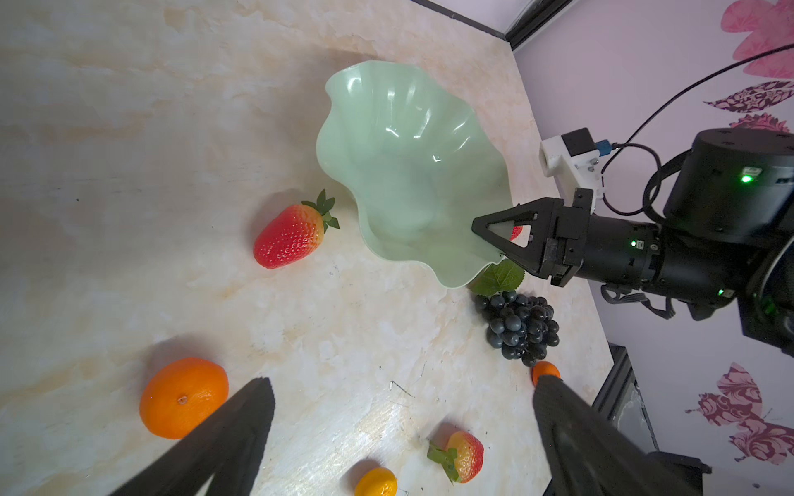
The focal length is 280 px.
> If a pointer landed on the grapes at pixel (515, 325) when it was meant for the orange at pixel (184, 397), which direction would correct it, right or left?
left
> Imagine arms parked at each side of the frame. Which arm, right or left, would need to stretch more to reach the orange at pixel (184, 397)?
right
